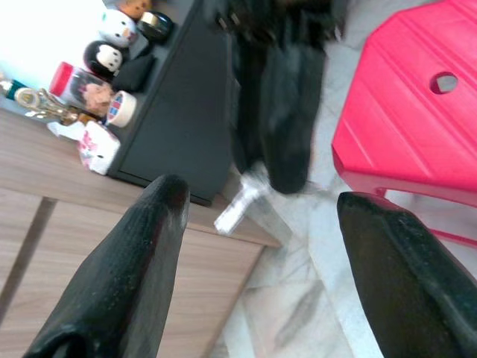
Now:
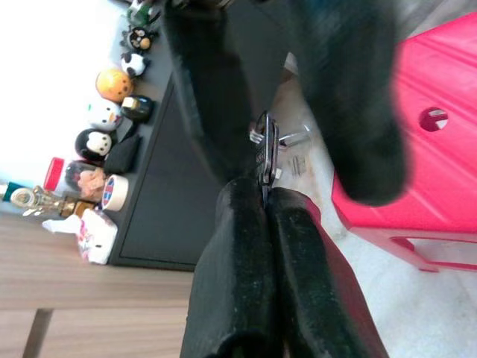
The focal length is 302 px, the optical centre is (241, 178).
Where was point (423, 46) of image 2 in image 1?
[456, 11]
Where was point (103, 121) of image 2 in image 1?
[117, 35]
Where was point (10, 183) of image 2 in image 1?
[13, 81]
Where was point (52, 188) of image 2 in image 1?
[58, 93]
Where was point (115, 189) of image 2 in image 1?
[123, 105]
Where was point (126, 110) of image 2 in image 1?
[144, 26]
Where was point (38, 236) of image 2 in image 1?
[41, 137]
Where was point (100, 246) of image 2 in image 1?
[102, 157]
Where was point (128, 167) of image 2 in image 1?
[138, 86]
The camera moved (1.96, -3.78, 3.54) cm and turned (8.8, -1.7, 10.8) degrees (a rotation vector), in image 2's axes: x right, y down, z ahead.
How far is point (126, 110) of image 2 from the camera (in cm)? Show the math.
Match in image 1: (144, 26)
Lens distortion: small
With the camera's turn undone = (144, 26) rotated by (-8.8, 1.7, -10.8) degrees = (138, 99)
Disparity in x = 138 - 126 = 12 px
Pixels from centre = 138 - 241 = -103 px
Depth = (focal length * move right - pixels from centre * move ahead) / disparity = (302 * 1.96 - (-103) * 3.54) / 12 = (591.92 - (-364.62)) / 12 = 956.54 / 12 = 79.7 cm
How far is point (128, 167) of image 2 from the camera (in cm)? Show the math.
Match in image 1: (138, 86)
Lens distortion: small
With the camera's turn undone = (138, 86) rotated by (-8.8, 1.7, -10.8) degrees = (140, 154)
Disparity in y = 154 - 167 = -13 px
Pixels from centre = 154 - 178 = -24 px
Depth = (focal length * move down - pixels from centre * move ahead) / disparity = (302 * (-3.78) - (-24) * 3.54) / (-13) = (-1141.56 - (-84.96)) / (-13) = -1056.6 / (-13) = 81.3 cm
